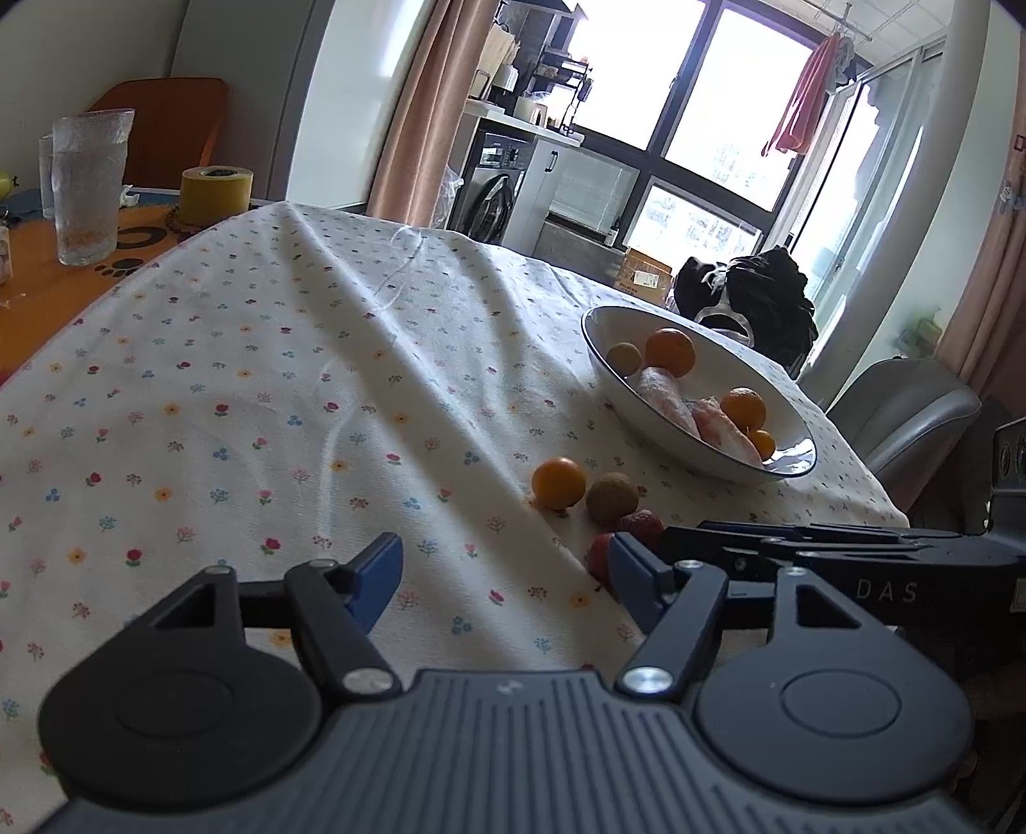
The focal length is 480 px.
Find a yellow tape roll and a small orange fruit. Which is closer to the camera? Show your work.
Yellow tape roll: at (215, 192), depth ≈ 35.9 cm
Small orange fruit: at (557, 482), depth ≈ 21.8 cm
Compare the depths: 21.8 < 35.9
Answer: small orange fruit
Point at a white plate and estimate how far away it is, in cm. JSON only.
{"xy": [717, 372], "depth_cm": 39.9}
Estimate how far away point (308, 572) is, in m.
0.09
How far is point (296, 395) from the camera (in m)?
0.23
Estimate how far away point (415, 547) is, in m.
0.18
